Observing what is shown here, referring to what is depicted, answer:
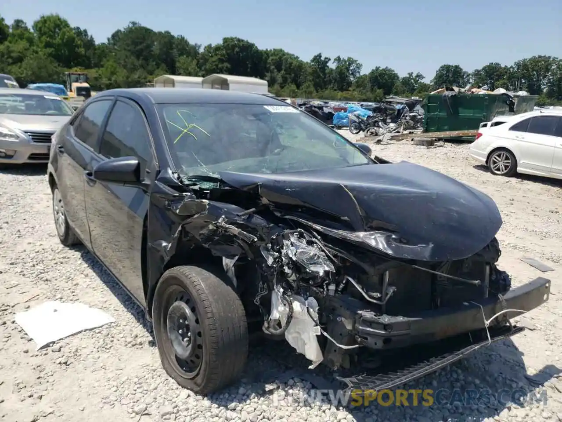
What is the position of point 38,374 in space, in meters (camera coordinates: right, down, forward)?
(-1.60, 1.08, 2.98)

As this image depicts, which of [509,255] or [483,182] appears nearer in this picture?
[509,255]

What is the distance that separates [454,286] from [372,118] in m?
18.7

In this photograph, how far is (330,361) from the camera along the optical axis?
7.69ft

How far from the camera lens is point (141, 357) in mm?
3182

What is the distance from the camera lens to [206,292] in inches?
101

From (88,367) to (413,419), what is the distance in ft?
6.98

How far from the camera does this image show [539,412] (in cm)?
274

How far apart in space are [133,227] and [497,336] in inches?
96.9

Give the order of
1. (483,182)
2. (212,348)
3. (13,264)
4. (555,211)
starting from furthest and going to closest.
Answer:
(483,182)
(555,211)
(13,264)
(212,348)

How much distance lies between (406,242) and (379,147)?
44.4ft

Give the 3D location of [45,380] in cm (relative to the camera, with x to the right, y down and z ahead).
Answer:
(-153, 110, 293)

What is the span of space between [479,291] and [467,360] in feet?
2.62

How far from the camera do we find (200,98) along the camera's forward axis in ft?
11.9

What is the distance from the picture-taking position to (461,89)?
20.1 m

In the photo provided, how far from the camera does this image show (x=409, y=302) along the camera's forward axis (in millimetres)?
2443

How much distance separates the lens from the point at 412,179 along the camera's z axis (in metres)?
2.87

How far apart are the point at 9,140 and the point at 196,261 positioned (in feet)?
26.5

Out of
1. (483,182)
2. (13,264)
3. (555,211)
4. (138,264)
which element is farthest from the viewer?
(483,182)

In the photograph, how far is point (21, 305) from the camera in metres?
3.92

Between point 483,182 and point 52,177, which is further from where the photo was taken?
point 483,182

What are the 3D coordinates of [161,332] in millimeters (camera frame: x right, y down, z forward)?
(-772, 790, 2926)

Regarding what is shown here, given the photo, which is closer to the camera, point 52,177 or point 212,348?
point 212,348
